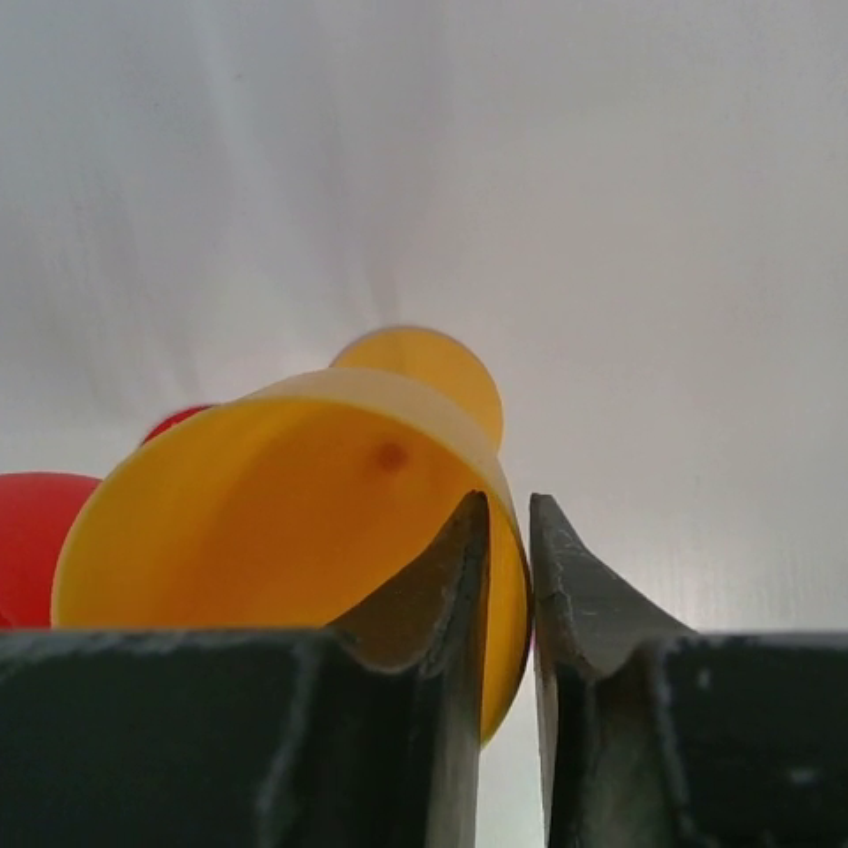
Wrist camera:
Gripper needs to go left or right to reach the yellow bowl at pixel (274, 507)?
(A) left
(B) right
(A)
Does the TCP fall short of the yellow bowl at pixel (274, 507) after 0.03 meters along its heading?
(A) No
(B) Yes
(A)
